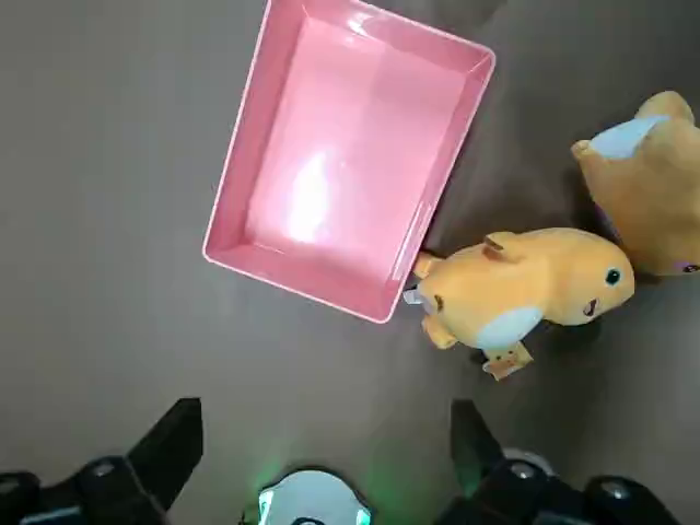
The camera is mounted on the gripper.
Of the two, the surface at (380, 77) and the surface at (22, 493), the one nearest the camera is the surface at (22, 493).
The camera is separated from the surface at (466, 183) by 22.0 inches.
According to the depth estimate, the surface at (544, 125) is 21.0 inches from the camera.
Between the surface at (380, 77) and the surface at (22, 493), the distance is 21.3 inches.
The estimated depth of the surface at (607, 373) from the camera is 24.1 inches.
